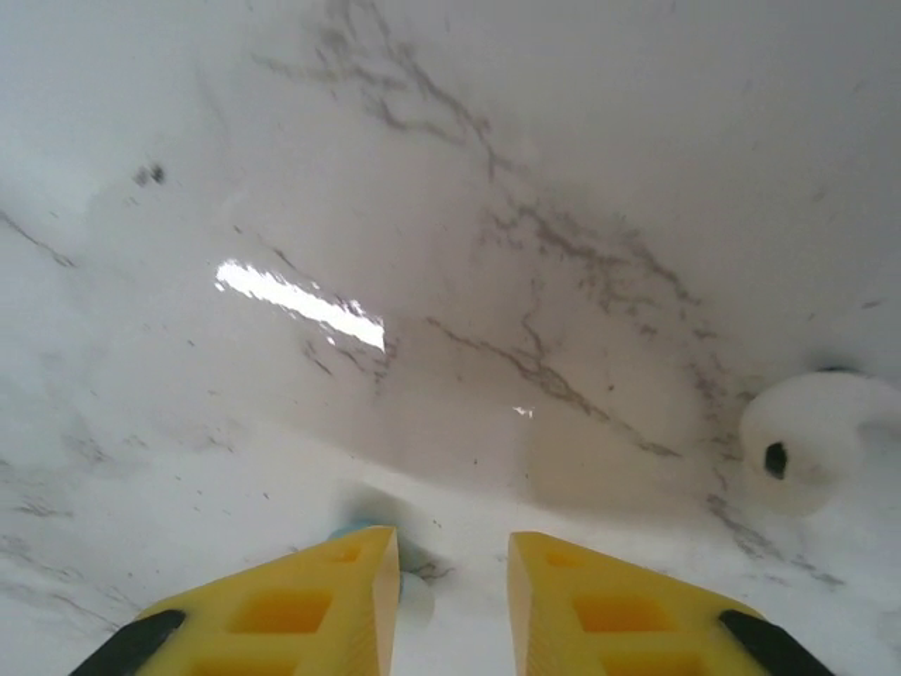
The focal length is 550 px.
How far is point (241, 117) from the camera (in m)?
0.083
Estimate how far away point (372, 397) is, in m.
0.099
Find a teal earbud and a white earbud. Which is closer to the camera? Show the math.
Teal earbud: at (416, 602), depth ≈ 11.5 cm
White earbud: at (805, 440), depth ≈ 7.1 cm
Depths: 7.1 < 11.5
Closer: white earbud
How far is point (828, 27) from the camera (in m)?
0.064
